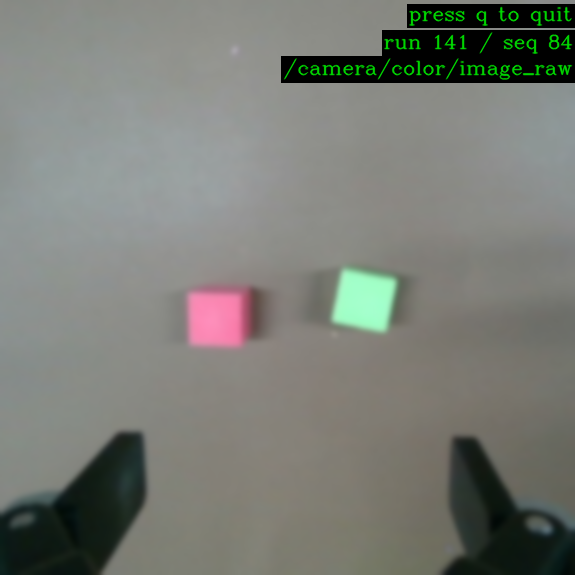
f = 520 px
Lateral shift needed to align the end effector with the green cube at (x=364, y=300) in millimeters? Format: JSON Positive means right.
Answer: {"right_mm": 46}
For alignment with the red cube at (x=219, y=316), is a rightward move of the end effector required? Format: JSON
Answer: {"estimate": false}
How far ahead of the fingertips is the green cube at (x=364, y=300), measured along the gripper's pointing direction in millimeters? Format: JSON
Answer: {"estimate_mm": 401}
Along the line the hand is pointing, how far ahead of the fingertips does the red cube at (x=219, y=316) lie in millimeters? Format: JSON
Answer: {"estimate_mm": 405}
